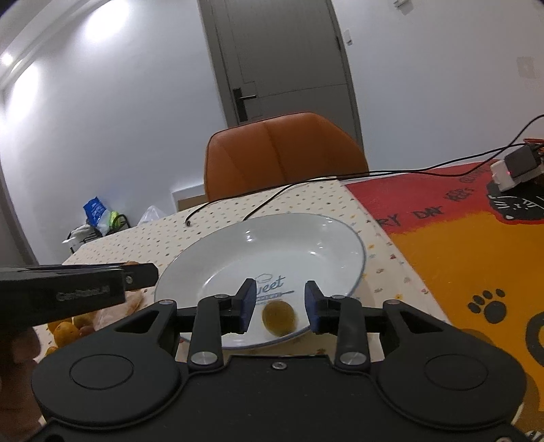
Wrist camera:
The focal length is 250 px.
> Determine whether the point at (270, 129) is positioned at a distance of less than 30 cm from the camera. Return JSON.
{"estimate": false}
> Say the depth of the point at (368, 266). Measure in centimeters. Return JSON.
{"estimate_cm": 24.4}
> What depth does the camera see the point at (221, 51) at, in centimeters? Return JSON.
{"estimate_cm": 134.0}
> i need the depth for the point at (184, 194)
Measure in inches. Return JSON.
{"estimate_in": 66.3}
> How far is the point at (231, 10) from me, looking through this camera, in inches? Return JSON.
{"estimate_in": 47.9}
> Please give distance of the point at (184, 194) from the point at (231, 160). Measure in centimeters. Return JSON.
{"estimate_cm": 118.5}
